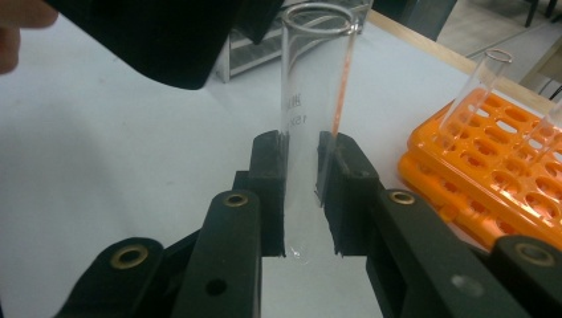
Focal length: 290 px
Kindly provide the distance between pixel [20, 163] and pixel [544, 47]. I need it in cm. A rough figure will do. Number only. 331
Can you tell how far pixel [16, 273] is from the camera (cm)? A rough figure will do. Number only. 16
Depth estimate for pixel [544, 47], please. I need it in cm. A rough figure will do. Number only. 235
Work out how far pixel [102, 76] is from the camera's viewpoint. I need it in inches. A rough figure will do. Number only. 11
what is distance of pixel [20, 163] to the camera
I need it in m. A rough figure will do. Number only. 0.21
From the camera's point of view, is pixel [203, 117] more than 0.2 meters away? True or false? true
